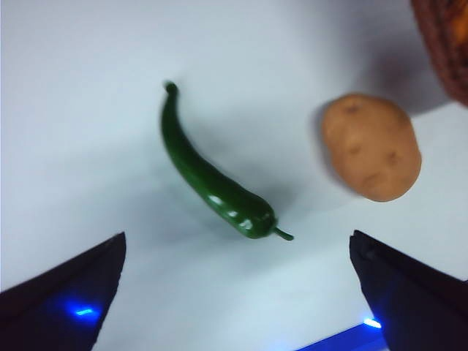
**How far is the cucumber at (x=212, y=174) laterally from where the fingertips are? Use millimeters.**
left by 21

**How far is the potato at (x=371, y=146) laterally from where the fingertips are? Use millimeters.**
right by 95

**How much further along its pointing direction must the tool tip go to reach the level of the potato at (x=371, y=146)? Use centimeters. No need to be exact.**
12

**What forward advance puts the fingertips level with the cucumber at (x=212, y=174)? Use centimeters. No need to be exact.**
12

